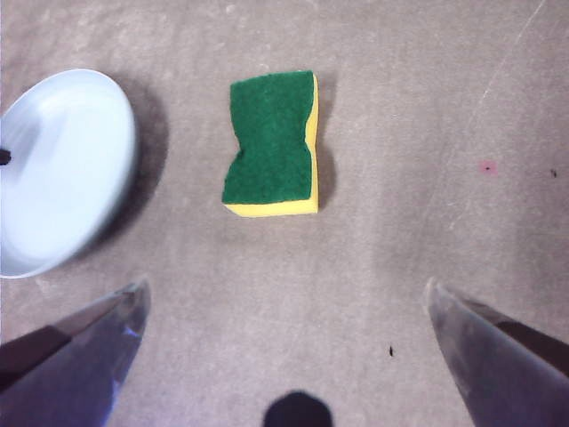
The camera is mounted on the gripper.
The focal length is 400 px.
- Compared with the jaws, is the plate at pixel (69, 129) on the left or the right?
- Left
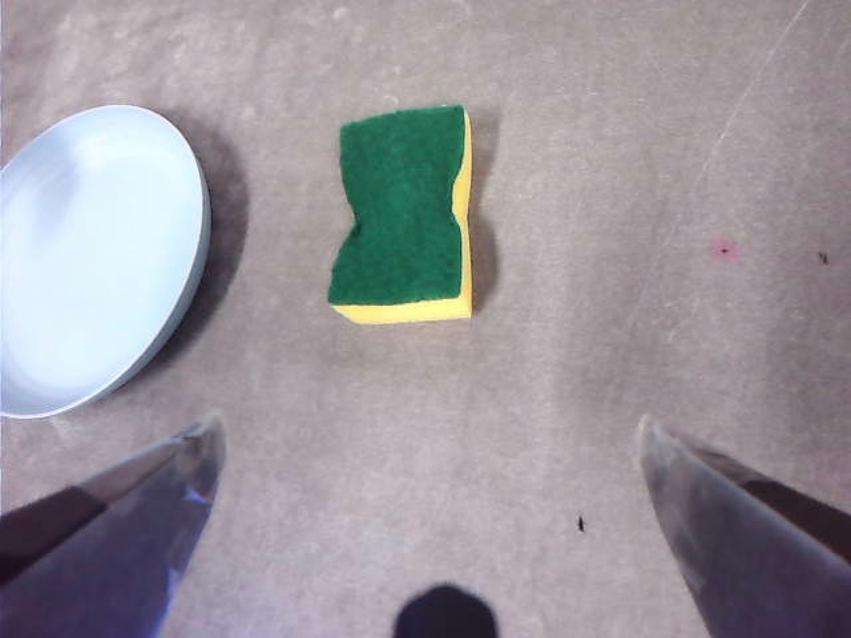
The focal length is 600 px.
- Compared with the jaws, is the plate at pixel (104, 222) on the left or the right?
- Left
